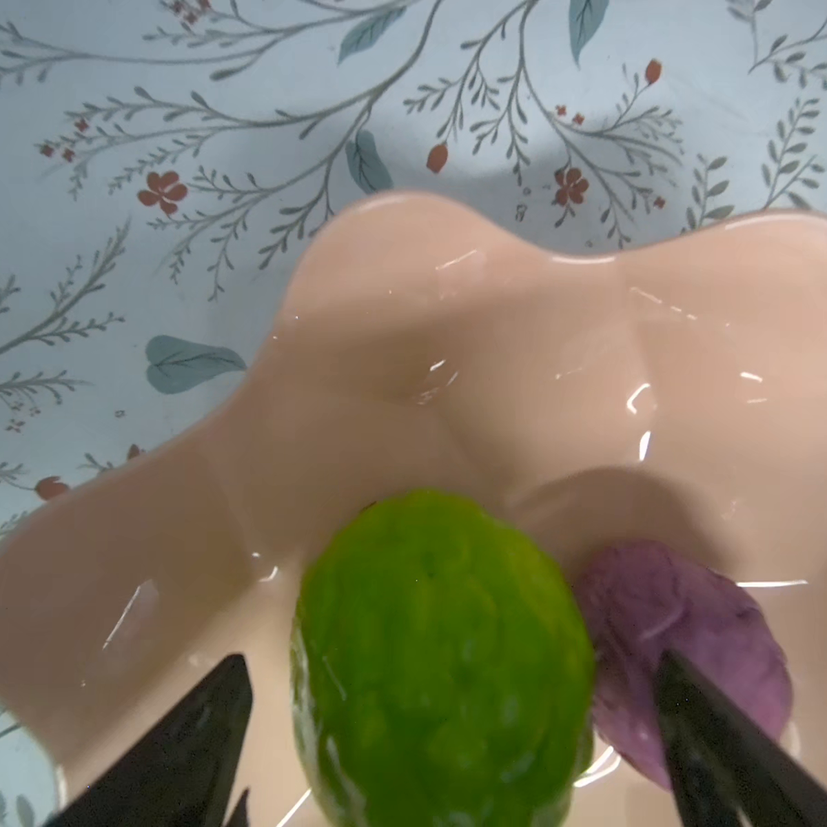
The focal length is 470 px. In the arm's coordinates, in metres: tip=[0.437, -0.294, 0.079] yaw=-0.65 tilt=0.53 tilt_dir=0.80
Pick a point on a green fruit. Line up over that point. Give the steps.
Green fruit: pixel (442, 659)
Spot straight below the gripper: (446, 683)
Error right in the image ≈ -0.002 m
Error up in the image ≈ 0.009 m
Image right, in the arm's axes = (cos(yaw), sin(yaw)) = (cos(-0.65), sin(-0.65)) = (0.796, -0.605)
Image up, in the arm's axes = (-sin(yaw), cos(yaw)) = (0.605, 0.796)
Move = error right × image right + error up × image up = -0.002 × (0.796, -0.605) + 0.009 × (0.605, 0.796) = (0.004, 0.008) m
Goal = tip + move = (0.437, -0.294) + (0.004, 0.008) = (0.441, -0.286) m
Distance to move = √(0.004² + 0.008²) = 0.009 m
Lined up before moving (within 0.02 m)? 0.009 < 0.02, so yes
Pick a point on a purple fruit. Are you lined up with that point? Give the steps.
Purple fruit: pixel (682, 629)
Spot straight below the gripper: (446, 683)
Error right in the image ≈ 0.056 m
Error up in the image ≈ 0.005 m
Image right, in the arm's axes = (cos(yaw), sin(yaw)) = (cos(-0.65), sin(-0.65)) = (0.796, -0.605)
Image up, in the arm's axes = (-sin(yaw), cos(yaw)) = (0.605, 0.796)
Move = error right × image right + error up × image up = 0.056 × (0.796, -0.605) + 0.005 × (0.605, 0.796) = (0.048, -0.030) m
Goal = tip + move = (0.437, -0.294) + (0.048, -0.030) = (0.485, -0.324) m
Distance to move = √(0.048² + (-0.030)²) = 0.057 m
Lined up (within 0.02 m)? 0.057 ≥ 0.02, so no
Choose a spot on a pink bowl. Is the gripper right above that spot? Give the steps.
Pink bowl: pixel (503, 322)
Spot straight below the gripper: (446, 683)
Error right in the image ≈ 0.016 m
Error up in the image ≈ 0.073 m
Image right, in the arm's axes = (cos(yaw), sin(yaw)) = (cos(-0.65), sin(-0.65)) = (0.796, -0.605)
Image up, in the arm's axes = (-sin(yaw), cos(yaw)) = (0.605, 0.796)
Move = error right × image right + error up × image up = 0.016 × (0.796, -0.605) + 0.073 × (0.605, 0.796) = (0.057, 0.048) m
Goal = tip + move = (0.437, -0.294) + (0.057, 0.048) = (0.494, -0.246) m
Distance to move = √(0.057² + 0.048²) = 0.075 m
Lined up (within 0.02 m)? 0.075 ≥ 0.02, so no
